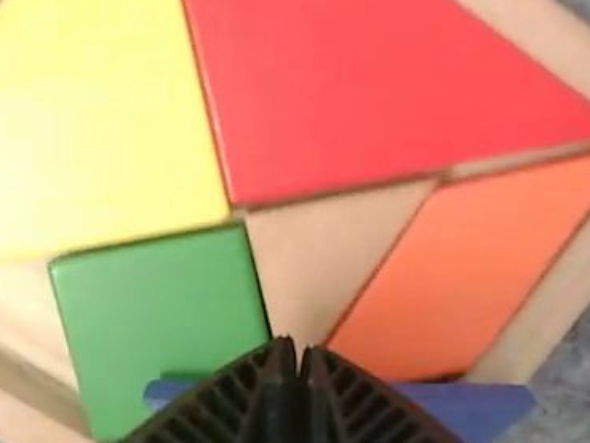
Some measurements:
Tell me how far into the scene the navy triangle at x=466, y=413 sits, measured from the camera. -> 12.3 centimeters
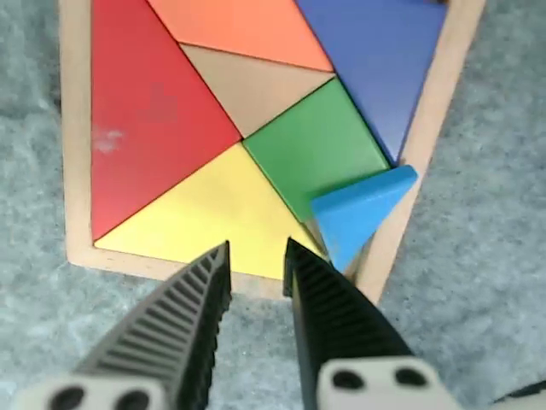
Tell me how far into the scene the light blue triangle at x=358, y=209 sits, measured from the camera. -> 12.4 centimeters
